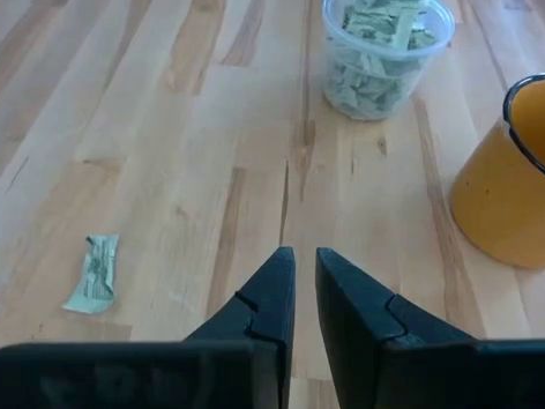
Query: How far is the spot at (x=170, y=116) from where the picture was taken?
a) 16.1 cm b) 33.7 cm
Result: b
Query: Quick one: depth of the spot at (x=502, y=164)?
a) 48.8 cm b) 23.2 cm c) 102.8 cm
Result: b
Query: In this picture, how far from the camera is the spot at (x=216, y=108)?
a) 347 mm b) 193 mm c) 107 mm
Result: a
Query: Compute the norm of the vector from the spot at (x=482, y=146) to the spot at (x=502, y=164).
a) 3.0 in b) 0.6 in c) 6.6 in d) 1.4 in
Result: d
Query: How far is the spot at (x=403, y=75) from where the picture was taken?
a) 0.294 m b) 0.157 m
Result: a
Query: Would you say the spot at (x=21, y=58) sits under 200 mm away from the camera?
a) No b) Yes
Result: a
